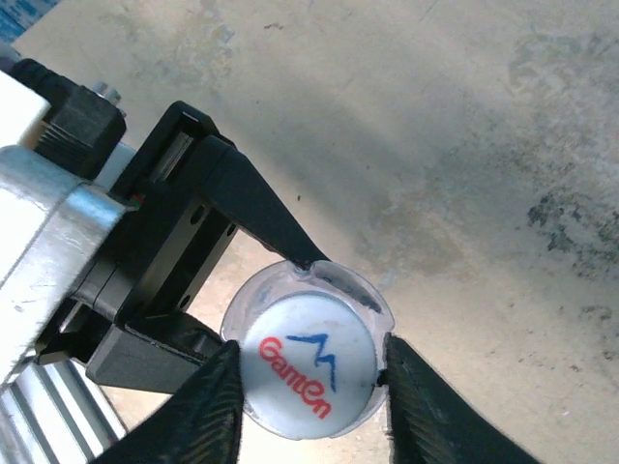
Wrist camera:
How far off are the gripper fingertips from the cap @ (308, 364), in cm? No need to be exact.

1 centimeter

